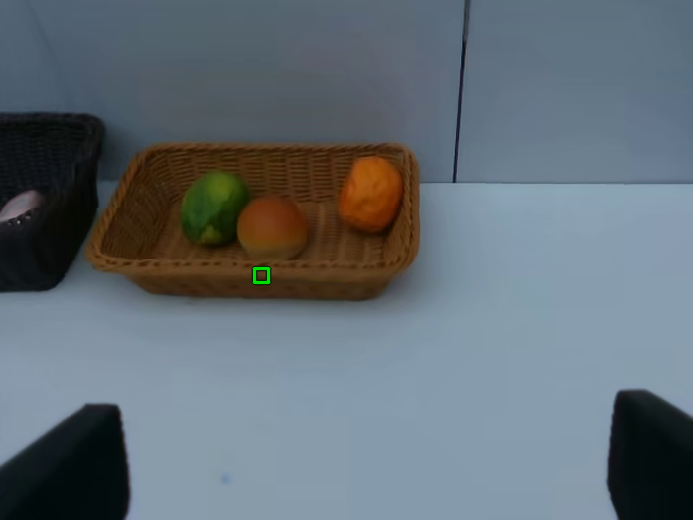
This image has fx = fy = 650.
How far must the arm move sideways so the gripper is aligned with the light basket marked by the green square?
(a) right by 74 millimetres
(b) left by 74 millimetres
(b) left by 74 millimetres
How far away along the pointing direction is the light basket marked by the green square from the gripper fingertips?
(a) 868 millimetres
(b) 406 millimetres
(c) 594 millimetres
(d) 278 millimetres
(b) 406 millimetres
